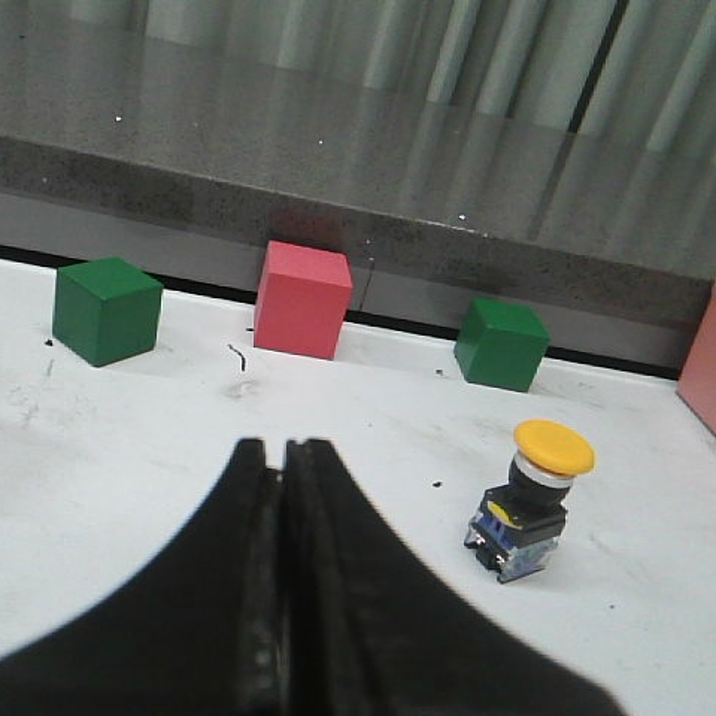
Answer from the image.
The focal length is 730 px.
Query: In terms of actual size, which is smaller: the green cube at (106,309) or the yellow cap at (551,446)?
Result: The yellow cap
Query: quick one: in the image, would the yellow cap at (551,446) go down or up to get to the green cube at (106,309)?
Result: Up
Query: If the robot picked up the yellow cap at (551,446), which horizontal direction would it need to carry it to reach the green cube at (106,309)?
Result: Left
